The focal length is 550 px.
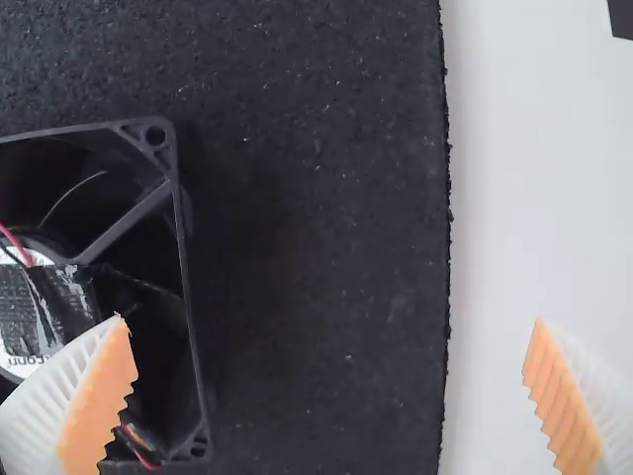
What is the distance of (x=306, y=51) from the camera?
0.149 meters

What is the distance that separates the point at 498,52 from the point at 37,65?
0.499 feet

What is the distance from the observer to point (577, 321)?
0.642 feet

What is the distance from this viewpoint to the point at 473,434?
0.649 feet

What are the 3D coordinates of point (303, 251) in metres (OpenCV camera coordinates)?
(-0.006, 0.001, 0.163)

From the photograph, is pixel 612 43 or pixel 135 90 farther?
pixel 612 43

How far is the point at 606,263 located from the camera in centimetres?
19.3

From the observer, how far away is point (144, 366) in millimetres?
142

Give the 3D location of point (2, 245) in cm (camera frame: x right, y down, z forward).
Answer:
(-8.0, -0.1, 11.3)

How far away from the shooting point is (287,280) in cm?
16.4

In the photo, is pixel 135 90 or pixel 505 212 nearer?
pixel 135 90

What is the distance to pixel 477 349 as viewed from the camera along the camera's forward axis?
189 millimetres

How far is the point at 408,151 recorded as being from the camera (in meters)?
0.161

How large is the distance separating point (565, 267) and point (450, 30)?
0.320 ft

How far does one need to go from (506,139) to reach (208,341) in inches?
4.71

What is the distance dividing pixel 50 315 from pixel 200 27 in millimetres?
90

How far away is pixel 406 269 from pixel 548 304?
0.065 meters

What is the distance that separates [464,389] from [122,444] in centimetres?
12.3

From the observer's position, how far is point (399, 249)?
0.551ft

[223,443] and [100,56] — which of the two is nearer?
[100,56]

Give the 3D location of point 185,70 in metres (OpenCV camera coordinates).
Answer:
(-0.040, -0.051, 0.144)
